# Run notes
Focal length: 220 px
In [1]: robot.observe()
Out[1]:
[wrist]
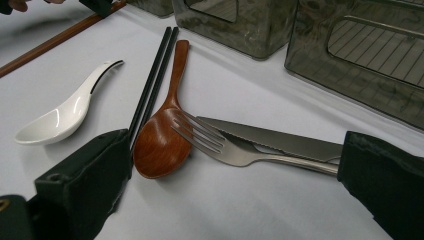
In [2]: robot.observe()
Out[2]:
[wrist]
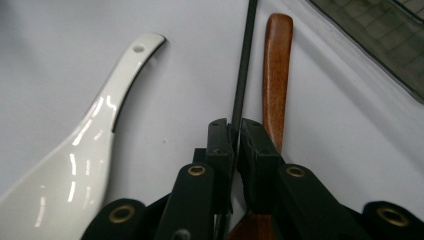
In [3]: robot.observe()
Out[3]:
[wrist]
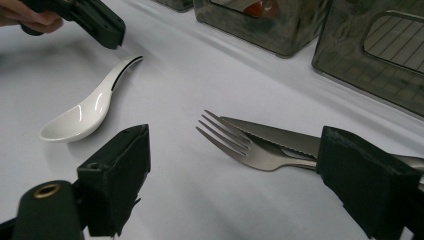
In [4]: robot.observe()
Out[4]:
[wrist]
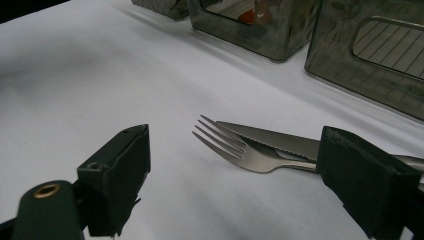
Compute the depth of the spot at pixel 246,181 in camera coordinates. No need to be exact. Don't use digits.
Fifteen centimetres.
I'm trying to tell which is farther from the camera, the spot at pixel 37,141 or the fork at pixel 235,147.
The spot at pixel 37,141.
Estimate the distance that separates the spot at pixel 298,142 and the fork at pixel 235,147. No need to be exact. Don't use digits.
Four centimetres.
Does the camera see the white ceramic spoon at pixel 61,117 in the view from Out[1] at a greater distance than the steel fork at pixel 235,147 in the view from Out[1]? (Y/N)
Y.
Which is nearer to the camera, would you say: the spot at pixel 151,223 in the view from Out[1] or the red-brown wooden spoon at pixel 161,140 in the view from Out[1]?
The spot at pixel 151,223 in the view from Out[1].
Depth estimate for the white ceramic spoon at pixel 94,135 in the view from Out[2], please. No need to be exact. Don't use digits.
Eleven centimetres.
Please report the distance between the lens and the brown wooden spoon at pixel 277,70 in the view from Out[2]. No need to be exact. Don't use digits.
Twelve centimetres.
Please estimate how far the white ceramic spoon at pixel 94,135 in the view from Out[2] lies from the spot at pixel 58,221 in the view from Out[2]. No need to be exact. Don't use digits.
Four centimetres.
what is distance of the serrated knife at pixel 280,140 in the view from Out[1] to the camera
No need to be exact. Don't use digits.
Fifteen centimetres.
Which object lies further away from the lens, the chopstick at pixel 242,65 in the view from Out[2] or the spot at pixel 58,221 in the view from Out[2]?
The chopstick at pixel 242,65 in the view from Out[2].
